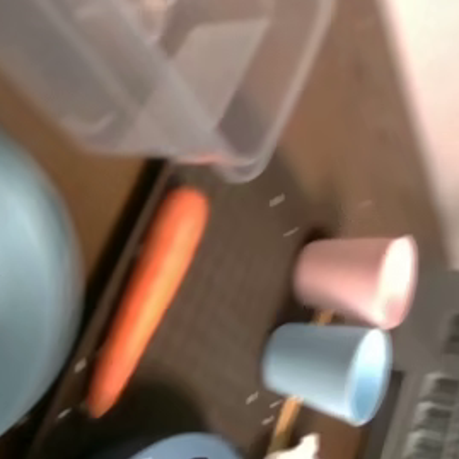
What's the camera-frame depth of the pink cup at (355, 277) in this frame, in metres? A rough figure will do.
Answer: 0.44m
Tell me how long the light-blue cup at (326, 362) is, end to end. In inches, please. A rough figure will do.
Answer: 4in
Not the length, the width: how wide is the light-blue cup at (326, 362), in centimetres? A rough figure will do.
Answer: 7cm
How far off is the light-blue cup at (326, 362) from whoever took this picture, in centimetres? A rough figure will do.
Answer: 42cm
